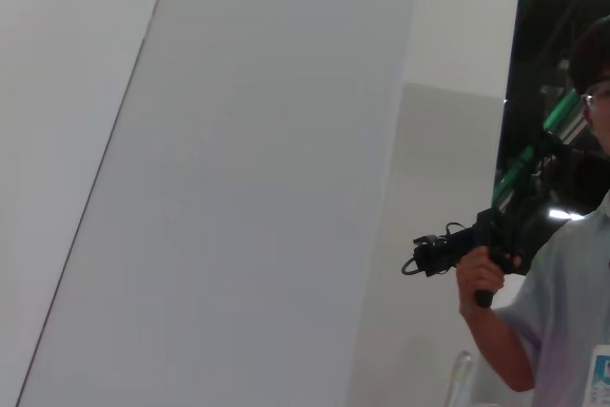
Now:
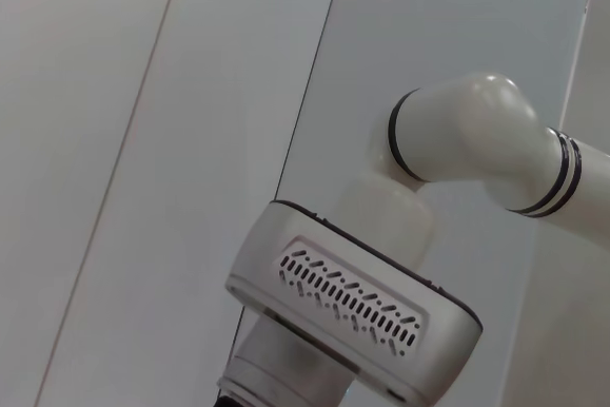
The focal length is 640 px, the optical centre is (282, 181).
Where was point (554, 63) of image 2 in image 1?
[372, 153]
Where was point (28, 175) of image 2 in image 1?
out of view
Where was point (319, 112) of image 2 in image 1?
[117, 192]
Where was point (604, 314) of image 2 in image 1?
[396, 402]
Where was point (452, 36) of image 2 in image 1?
[270, 116]
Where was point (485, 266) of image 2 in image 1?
[304, 377]
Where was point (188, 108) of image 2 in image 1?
out of view
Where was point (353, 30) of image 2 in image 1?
[161, 99]
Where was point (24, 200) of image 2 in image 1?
out of view
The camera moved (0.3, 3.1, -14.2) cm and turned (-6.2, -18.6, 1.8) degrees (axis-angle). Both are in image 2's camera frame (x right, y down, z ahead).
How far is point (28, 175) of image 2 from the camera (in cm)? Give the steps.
In image 1: out of view, so can't triangulate
Estimated depth ≈ 50.2 cm
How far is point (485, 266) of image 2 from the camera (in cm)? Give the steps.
In image 1: (304, 377)
Lens distortion: small
With the camera's turn undone = (304, 377) rotated by (6.2, 18.6, -1.8) degrees = (524, 309)
Shift in y = 309 − 266 = 43 px
Pixels from centre = 309 − 181 = 128 px
Depth = (focal length × move down − pixels from centre × move ahead) ÷ shift = (640 × 3.1 − 128 × (-14.2)) ÷ 43 = (1984 − (-1817.6)) ÷ 43 = 3801.6 ÷ 43 = 88.4 cm
